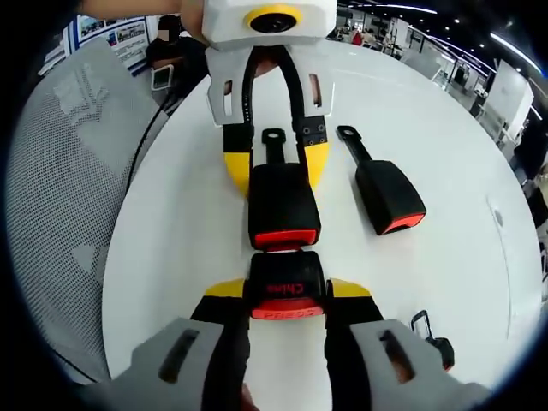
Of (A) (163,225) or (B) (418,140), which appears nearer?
(A) (163,225)

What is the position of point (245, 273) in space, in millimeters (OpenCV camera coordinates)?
(-26, 52, 126)

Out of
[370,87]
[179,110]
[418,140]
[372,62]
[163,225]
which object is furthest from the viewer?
[372,62]

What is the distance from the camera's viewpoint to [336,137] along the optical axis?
21.3cm

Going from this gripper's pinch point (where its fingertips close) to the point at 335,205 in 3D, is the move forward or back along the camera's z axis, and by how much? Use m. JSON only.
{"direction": "forward", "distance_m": 0.034}

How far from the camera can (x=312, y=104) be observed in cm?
12.3

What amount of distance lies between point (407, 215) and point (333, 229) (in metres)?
0.065

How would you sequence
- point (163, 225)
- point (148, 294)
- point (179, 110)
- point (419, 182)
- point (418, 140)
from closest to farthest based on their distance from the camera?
point (148, 294)
point (163, 225)
point (419, 182)
point (418, 140)
point (179, 110)

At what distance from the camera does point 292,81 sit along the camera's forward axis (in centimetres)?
11.6

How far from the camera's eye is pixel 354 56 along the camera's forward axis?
0.542 m

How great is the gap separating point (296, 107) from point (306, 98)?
0.036 feet

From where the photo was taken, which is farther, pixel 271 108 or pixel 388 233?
pixel 271 108

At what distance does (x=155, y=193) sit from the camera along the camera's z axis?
0.165 meters

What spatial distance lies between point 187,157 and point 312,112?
6.04 inches

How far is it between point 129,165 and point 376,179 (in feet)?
1.018

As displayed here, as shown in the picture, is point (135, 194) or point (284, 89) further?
point (284, 89)

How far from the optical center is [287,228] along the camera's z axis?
11.5 cm

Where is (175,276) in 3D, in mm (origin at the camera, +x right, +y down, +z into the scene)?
(-86, 59, 121)

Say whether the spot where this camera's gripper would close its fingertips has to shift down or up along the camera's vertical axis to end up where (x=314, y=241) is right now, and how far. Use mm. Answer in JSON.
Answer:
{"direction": "up", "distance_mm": 35}

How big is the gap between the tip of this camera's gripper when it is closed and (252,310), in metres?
0.037

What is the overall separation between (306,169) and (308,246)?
62mm

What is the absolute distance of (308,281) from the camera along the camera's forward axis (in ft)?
0.345

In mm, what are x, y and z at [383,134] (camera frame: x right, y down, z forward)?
(151, -102, 223)

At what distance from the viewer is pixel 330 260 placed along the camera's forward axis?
0.132m

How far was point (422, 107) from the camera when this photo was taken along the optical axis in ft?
1.025

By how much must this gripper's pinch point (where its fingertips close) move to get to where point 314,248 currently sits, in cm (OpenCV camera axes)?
(2.2, -2.7, 1.2)

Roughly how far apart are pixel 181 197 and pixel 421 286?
24.6 centimetres
